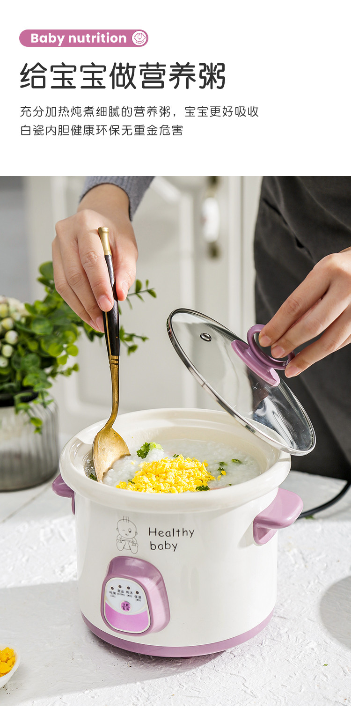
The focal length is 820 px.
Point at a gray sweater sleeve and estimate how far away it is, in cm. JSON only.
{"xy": [124, 184], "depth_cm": 83.7}
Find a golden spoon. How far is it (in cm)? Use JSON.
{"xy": [112, 335], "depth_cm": 68.5}
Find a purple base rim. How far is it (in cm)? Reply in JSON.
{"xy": [177, 649], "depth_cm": 60.8}
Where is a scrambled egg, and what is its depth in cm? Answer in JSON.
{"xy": [169, 475], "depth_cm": 63.2}
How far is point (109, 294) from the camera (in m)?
0.688
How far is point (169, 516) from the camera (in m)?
0.577
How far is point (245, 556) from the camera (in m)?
0.608
